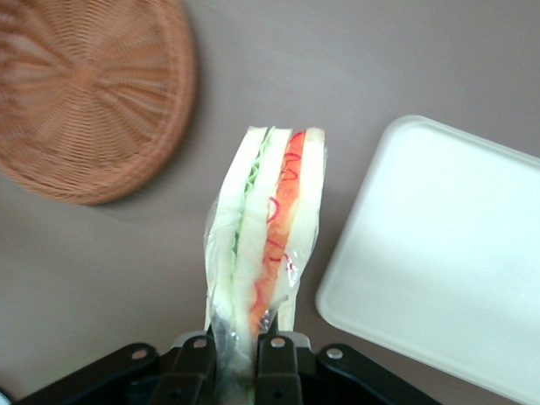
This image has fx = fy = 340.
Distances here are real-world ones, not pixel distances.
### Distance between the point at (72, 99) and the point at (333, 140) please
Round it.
0.32 m.

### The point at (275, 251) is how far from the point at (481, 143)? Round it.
0.34 m.

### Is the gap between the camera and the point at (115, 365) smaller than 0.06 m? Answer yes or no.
No.

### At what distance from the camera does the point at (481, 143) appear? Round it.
0.37 m.

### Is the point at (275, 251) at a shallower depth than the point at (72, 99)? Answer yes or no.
Yes.

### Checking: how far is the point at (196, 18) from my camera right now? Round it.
0.40 m.

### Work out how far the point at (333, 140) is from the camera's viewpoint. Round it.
0.39 m.

